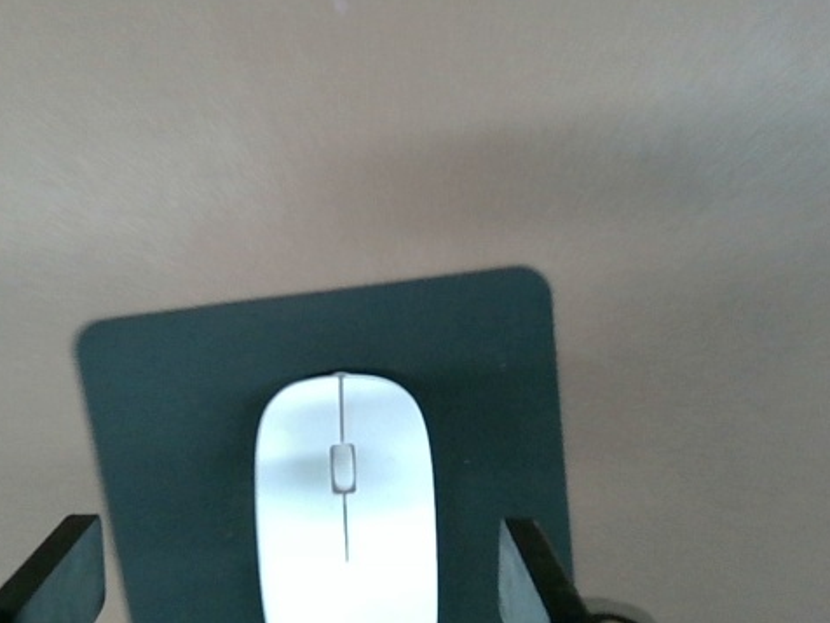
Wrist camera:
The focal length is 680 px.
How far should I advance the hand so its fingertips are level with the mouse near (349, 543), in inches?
2.0 inches
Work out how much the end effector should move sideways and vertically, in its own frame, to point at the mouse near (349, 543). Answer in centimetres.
1.2 centimetres to the right, 2.1 centimetres down
